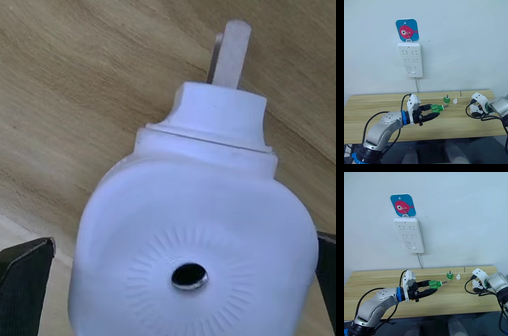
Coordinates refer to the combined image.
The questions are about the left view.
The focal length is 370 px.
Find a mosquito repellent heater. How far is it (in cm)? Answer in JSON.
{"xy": [193, 276], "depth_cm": 8.8}
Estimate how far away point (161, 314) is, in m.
0.086
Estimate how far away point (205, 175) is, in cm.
8.0
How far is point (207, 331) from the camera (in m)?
0.087
